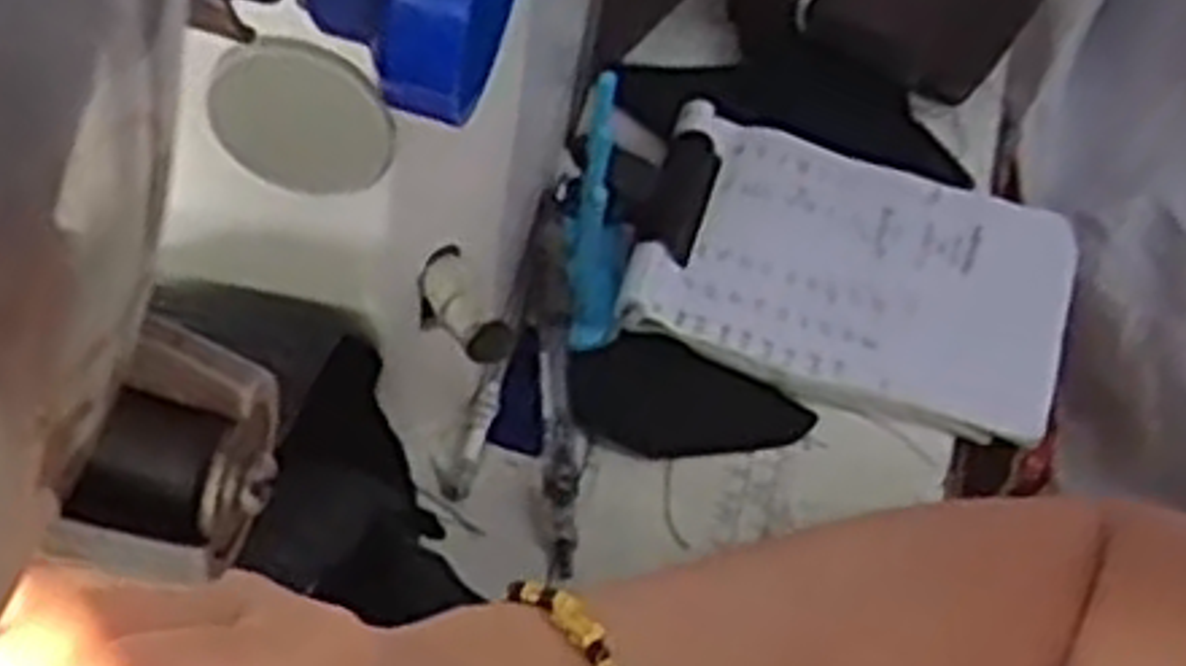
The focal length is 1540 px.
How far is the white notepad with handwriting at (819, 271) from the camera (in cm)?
52.9
